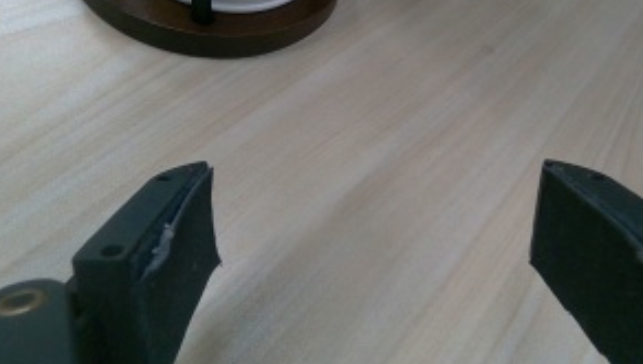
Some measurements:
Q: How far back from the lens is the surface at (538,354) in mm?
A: 140
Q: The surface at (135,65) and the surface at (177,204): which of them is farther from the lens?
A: surface at (135,65)
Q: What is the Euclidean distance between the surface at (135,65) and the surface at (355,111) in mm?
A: 77
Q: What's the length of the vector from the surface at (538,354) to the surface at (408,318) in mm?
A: 40
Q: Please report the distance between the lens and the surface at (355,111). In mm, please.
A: 172
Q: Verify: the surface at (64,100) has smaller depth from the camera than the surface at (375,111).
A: Yes
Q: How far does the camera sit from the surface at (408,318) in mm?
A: 137
